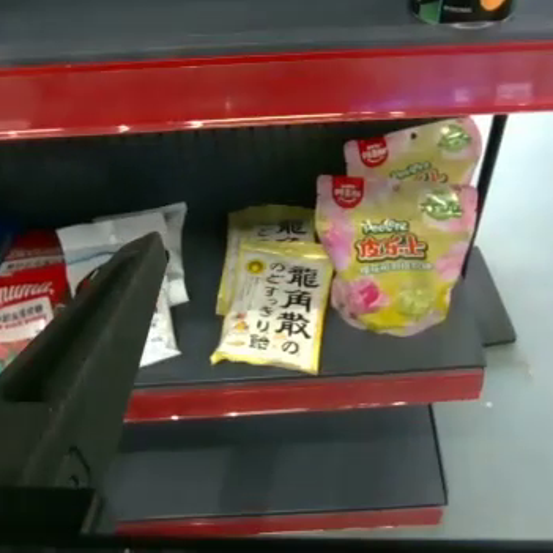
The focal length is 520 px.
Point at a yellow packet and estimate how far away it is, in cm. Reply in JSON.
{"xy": [271, 330], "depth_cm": 65.5}
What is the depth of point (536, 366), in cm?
121.1
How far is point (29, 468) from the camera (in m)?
0.07
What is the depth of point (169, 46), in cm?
30.2
